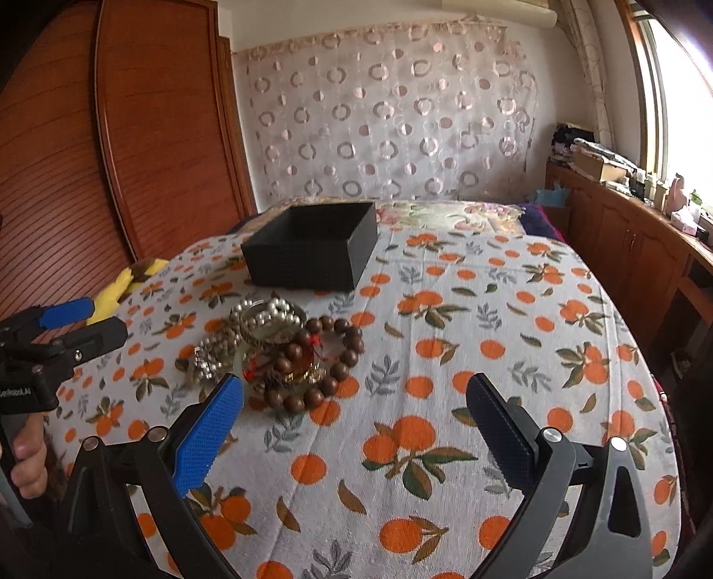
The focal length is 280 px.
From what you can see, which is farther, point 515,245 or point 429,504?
point 515,245

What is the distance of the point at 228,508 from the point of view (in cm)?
11.5

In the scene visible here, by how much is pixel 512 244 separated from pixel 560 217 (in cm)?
159.3

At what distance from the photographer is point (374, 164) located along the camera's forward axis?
1935 mm

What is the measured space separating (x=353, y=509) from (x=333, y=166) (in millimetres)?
2231

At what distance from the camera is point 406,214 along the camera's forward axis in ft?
3.960

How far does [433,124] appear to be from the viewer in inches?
64.92

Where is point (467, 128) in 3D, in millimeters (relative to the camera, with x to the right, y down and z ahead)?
(822, -1260, 1595)

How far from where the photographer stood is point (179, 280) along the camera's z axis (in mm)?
362

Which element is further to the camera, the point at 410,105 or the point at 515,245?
the point at 410,105

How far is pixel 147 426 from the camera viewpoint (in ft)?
0.526

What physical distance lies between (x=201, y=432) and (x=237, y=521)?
96 mm

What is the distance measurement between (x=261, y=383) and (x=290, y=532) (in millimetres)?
97

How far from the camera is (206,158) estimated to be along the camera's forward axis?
1.011 metres

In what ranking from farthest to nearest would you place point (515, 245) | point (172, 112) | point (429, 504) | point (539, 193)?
point (539, 193)
point (172, 112)
point (515, 245)
point (429, 504)

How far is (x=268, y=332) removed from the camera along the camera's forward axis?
8.40 inches

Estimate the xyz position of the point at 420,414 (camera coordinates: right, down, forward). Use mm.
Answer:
(41, 73, 162)
